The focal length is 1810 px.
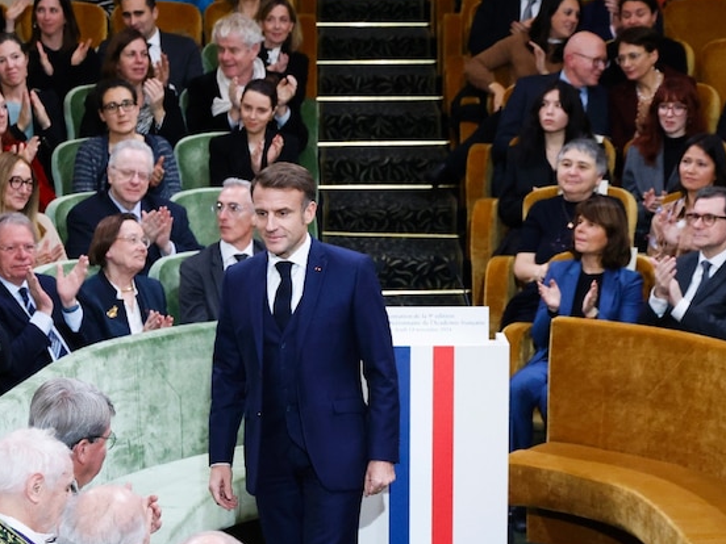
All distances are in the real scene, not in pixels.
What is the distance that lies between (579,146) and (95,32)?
3.08m

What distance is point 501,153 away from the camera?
752 cm

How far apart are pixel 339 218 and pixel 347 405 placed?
4.25 meters

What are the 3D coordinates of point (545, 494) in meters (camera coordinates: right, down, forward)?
(0.55, 0.67, 5.47)

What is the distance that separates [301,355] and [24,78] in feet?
11.4

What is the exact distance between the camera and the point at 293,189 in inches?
173

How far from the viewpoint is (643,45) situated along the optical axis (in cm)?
772

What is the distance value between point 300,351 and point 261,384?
0.46ft

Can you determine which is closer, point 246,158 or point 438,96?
point 246,158

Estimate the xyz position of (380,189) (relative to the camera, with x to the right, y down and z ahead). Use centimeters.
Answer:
(9, -41, 906)

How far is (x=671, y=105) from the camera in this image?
288 inches

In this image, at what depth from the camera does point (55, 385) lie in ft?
12.8

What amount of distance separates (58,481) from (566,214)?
3.50m

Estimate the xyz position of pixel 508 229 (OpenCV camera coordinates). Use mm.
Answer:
(581, -171, 7258)

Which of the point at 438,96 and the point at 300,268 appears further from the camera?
the point at 438,96

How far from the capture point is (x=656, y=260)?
6.12 metres

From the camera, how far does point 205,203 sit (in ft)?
22.7

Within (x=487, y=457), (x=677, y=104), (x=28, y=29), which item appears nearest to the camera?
(x=487, y=457)

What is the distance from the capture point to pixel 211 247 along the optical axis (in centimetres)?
580

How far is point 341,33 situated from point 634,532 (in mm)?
5667

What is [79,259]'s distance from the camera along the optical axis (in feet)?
18.2

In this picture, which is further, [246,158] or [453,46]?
[453,46]

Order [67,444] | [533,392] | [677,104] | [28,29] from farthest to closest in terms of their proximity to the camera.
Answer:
1. [28,29]
2. [677,104]
3. [533,392]
4. [67,444]
